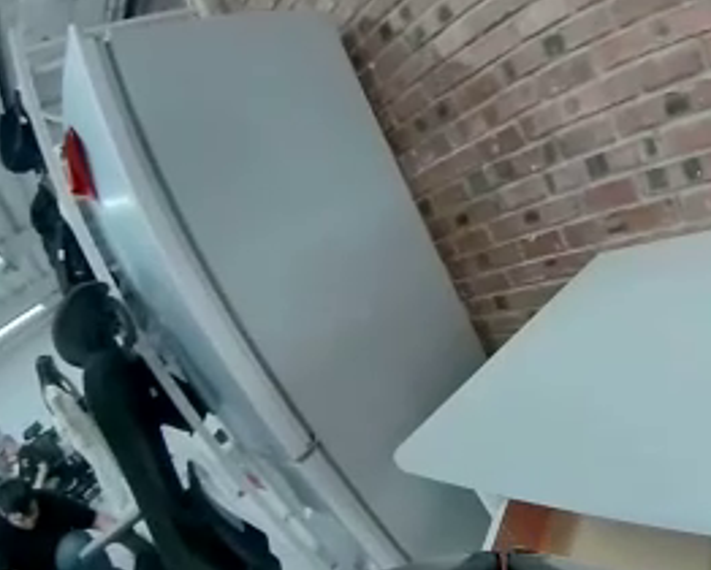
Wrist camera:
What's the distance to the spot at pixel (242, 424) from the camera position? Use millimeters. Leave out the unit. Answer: 863
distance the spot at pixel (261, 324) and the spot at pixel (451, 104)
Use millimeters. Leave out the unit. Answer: 587
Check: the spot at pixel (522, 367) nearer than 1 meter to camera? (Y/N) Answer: Y
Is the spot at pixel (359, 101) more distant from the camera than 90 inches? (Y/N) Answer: N
